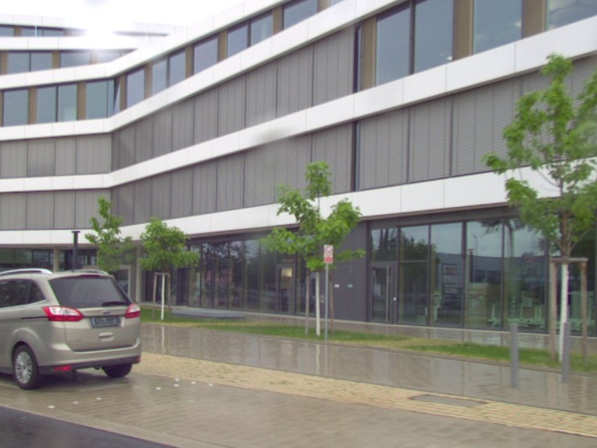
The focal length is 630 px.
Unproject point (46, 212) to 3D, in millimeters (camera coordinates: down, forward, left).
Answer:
(-951, 48998, 20455)

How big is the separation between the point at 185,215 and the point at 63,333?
31.4m

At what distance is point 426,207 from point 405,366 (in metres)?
14.1

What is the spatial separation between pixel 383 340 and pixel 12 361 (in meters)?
11.3

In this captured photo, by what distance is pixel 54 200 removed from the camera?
161ft

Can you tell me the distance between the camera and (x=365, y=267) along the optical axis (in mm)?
28328

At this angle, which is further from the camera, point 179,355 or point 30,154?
point 30,154

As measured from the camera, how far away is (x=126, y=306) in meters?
8.89

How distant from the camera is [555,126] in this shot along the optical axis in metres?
12.8

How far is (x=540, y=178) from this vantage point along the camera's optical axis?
21.6 meters

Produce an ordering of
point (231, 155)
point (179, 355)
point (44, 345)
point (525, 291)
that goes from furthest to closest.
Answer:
point (525, 291)
point (231, 155)
point (179, 355)
point (44, 345)

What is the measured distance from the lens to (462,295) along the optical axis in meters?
24.5

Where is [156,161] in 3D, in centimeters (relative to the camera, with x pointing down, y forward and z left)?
(-407, 4157, 954)

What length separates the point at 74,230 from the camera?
4781 centimetres

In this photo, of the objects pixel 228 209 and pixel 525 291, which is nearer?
pixel 228 209

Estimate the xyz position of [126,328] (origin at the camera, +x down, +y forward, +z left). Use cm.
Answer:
(146, 880, 250)

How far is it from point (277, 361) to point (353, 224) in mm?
7831

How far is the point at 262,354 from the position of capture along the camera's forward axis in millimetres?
13025

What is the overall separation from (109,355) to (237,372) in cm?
247

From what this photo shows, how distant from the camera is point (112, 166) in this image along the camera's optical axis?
47.8 metres

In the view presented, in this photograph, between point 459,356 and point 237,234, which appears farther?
point 237,234

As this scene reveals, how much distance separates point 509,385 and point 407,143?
58.7 feet

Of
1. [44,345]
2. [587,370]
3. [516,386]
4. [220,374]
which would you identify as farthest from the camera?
[587,370]
